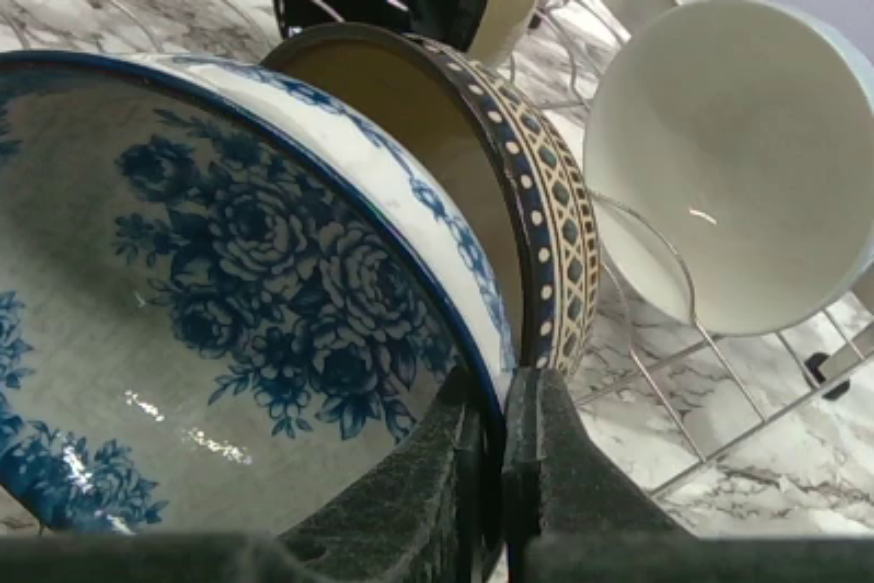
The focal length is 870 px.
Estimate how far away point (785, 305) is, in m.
0.295
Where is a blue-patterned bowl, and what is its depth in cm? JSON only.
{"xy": [178, 292], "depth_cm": 18.0}
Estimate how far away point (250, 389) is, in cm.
18.7
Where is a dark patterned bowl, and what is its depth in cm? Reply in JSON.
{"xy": [493, 152], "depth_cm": 17.7}
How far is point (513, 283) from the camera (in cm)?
17.3
